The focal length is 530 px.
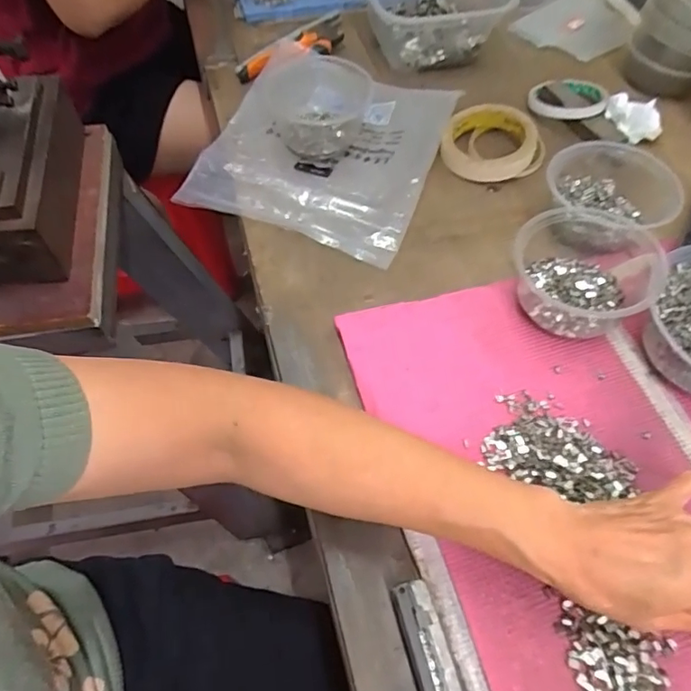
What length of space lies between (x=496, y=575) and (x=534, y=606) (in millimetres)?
29

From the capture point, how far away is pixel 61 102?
58.7cm

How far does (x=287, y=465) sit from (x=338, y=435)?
36 mm

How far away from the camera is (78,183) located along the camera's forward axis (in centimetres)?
62.0

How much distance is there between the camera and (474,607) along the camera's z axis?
35.1cm

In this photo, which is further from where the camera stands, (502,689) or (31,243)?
(31,243)

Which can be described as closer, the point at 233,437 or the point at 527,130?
the point at 233,437

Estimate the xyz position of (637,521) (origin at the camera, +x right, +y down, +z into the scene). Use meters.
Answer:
(0.173, 0.105, 0.324)

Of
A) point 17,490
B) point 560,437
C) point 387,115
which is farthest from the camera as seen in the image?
point 387,115

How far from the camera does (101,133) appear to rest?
0.641 metres

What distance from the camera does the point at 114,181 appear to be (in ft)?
2.309

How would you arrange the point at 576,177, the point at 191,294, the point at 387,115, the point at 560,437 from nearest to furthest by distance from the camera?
1. the point at 560,437
2. the point at 576,177
3. the point at 387,115
4. the point at 191,294

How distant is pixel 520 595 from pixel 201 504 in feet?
2.158

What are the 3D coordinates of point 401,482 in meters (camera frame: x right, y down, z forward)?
(0.033, 0.080, 0.314)

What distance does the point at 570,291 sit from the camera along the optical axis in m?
0.458

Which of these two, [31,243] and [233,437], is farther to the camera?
[31,243]

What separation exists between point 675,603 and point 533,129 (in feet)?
1.503

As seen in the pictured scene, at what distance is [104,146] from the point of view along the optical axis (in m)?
0.640

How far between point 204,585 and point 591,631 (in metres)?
0.377

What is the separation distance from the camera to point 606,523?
1.060ft

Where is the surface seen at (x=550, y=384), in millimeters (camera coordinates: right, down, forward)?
(165, 32, 436)

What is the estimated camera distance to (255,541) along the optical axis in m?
1.038

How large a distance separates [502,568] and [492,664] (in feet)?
0.189
